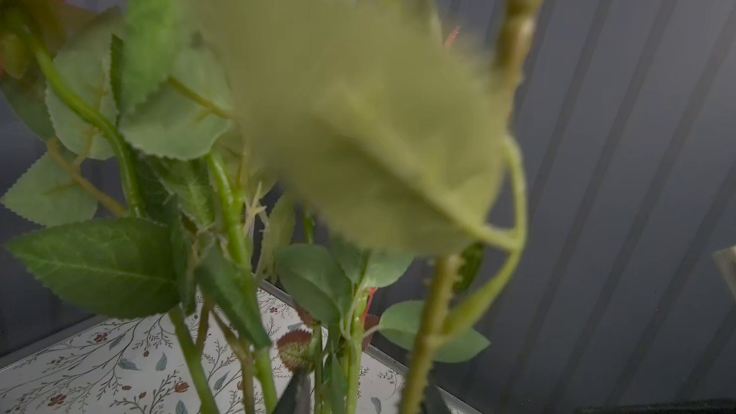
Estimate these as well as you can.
Q1. Tell me the gap between the fingertips and the thorny green stem at pixel (417, 360).
A1. 24 millimetres from the fingertips.

